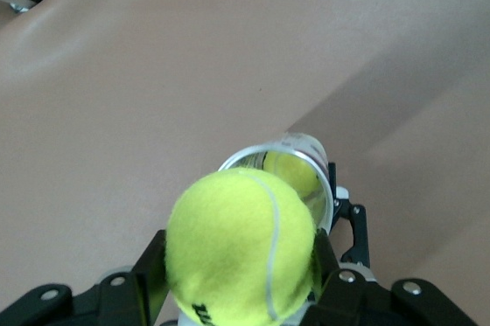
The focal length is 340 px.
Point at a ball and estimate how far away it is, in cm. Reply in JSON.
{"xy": [241, 246], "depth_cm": 12.3}
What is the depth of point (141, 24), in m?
0.421
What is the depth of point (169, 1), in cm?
41.6
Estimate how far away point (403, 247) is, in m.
0.399
